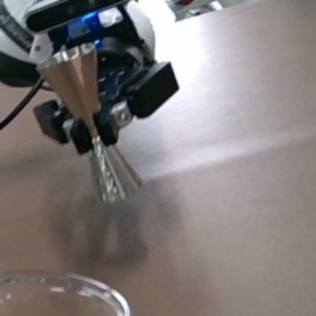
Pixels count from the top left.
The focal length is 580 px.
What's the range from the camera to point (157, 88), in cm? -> 47.9 centimeters
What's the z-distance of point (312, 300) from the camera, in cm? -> 38.9 centimeters
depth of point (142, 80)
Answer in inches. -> 18.6 inches
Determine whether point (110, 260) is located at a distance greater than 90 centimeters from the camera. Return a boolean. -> False
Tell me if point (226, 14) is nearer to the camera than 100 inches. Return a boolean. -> True
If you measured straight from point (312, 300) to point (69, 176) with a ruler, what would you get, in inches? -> 14.2 inches
